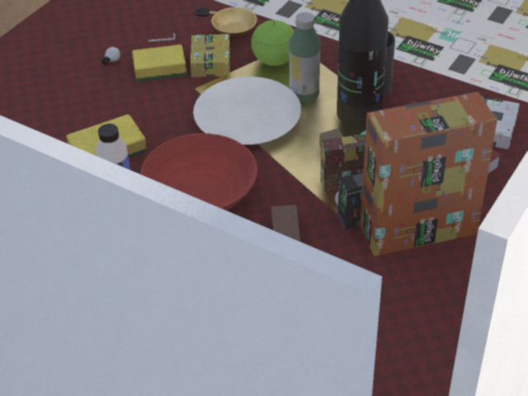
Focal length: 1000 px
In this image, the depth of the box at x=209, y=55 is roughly 1.75 meters.
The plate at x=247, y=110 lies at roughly 1.68 meters from the camera.
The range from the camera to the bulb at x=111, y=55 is 1.77 meters.
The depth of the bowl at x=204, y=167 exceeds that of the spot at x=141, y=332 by 0.59 meters.
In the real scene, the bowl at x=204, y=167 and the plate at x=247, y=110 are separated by 0.16 meters, point to point.
